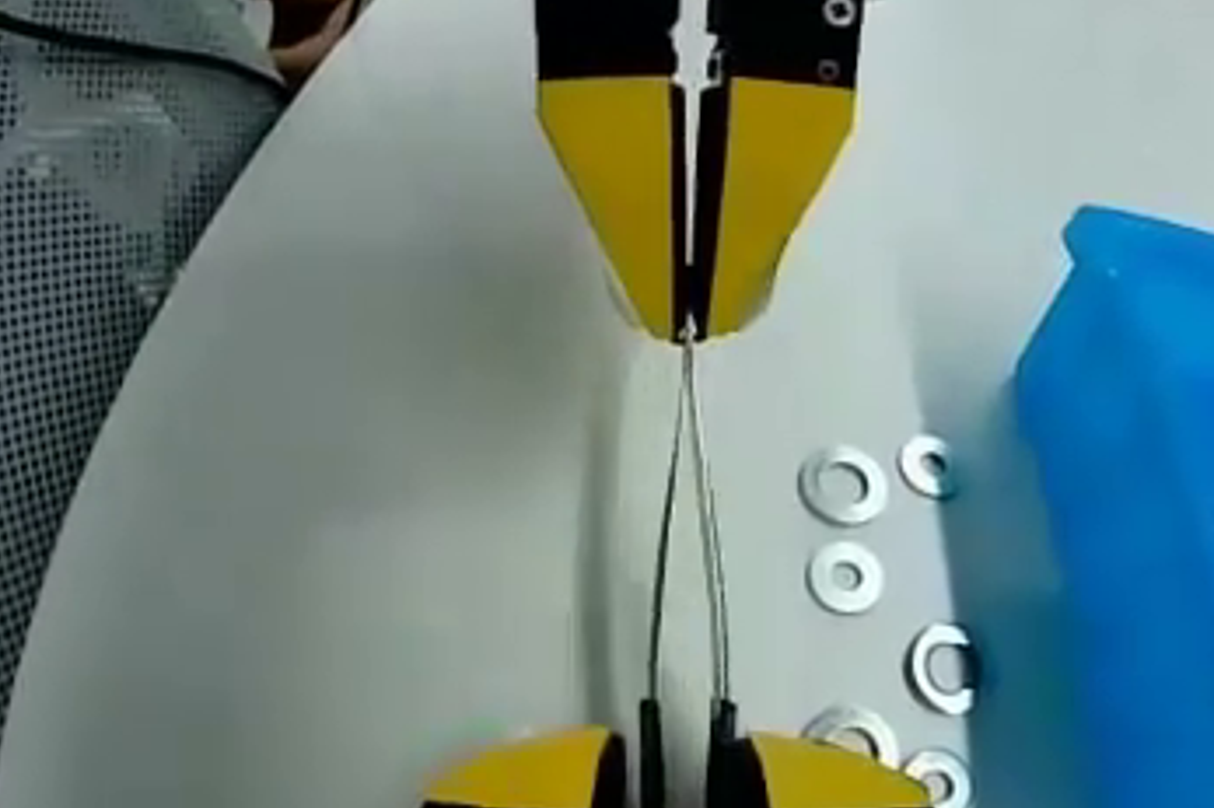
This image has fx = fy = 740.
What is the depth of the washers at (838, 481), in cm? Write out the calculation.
Real span ≈ 1.9 cm
Edges: (813, 456), (872, 515)
Span in pixels = sqrt((872 - 813)^2 + (515 - 456)^2) = 83 px
Distance = focal length * real span / span in pixels = 740 * 1.9 / 83 = 16.9 cm
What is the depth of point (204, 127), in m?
0.20
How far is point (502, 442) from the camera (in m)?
0.16
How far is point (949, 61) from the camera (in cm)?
30.4
